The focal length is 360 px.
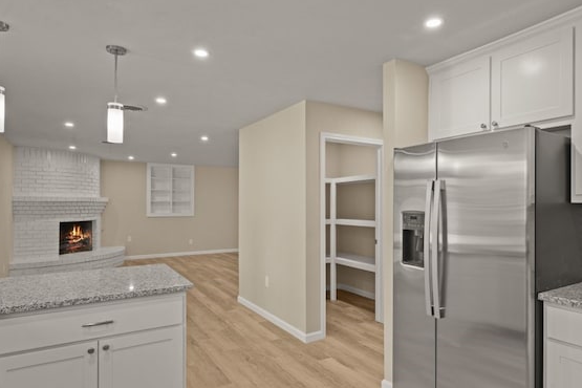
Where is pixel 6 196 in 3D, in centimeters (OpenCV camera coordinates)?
(-482, 5, 640)

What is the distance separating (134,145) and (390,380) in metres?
5.92

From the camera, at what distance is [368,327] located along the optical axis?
403 centimetres

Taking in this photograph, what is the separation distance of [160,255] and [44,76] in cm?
671

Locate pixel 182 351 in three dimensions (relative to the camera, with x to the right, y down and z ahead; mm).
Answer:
(-626, 919, 2122)

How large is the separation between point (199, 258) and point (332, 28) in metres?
7.77

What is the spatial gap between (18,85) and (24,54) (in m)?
0.92

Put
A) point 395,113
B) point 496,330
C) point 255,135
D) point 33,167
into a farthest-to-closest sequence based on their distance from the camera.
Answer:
point 33,167
point 255,135
point 395,113
point 496,330

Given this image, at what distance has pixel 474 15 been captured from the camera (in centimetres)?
207

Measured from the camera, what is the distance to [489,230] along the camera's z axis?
6.47 feet

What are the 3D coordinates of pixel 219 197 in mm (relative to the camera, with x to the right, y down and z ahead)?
(-1971, 108, 10195)

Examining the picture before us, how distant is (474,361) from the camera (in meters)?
2.00

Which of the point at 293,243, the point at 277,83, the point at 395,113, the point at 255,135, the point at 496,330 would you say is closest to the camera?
the point at 496,330

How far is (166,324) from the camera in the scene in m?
2.07

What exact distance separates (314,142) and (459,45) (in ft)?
5.52

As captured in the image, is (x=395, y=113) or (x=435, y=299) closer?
(x=435, y=299)

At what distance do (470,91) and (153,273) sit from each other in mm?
2517

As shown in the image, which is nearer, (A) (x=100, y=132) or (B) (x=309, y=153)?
(B) (x=309, y=153)

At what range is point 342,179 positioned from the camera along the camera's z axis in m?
4.94

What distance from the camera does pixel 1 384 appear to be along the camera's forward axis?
1742mm

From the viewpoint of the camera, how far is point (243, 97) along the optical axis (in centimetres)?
371

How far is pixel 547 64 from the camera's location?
2112 mm

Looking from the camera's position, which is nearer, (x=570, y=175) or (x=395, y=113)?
(x=570, y=175)
